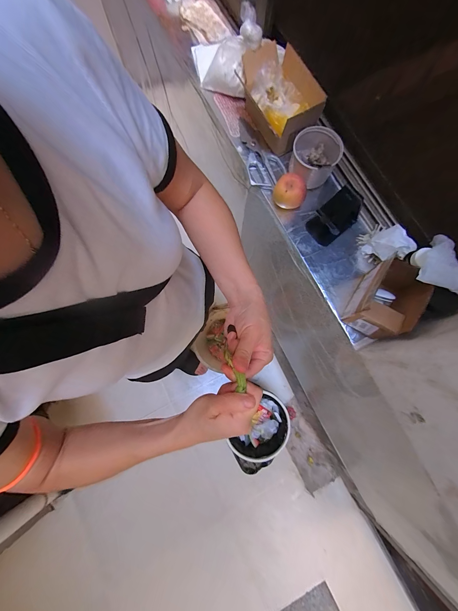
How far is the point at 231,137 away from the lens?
2.076 ft

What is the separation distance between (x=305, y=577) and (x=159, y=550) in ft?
2.256

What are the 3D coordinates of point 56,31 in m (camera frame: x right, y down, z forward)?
(-0.104, -0.166, 0.148)

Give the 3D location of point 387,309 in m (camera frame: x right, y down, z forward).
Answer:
(0.293, 0.008, 0.453)

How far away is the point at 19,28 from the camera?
0.138 m

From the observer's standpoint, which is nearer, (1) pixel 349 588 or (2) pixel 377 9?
(2) pixel 377 9

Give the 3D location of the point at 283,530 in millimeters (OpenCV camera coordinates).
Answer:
(255, 1044, 1134)

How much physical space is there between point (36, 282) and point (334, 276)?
1.810 ft

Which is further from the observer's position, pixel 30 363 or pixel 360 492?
pixel 360 492

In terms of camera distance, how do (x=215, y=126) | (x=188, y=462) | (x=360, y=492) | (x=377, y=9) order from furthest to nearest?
(x=188, y=462) → (x=360, y=492) → (x=215, y=126) → (x=377, y=9)

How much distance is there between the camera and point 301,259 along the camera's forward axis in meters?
0.583

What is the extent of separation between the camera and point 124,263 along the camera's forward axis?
0.227 meters

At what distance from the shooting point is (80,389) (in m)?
0.248

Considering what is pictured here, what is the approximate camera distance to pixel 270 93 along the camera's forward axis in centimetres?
59.9

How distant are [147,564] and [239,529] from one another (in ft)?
1.526

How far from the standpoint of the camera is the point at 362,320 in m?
0.474

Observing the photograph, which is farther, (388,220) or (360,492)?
(360,492)

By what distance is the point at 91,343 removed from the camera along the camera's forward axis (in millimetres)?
223

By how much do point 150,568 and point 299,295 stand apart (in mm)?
1437

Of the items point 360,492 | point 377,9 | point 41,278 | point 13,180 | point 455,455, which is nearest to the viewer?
point 13,180

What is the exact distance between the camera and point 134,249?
22.9cm

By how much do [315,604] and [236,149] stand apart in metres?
1.792

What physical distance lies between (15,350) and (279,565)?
151.4 centimetres
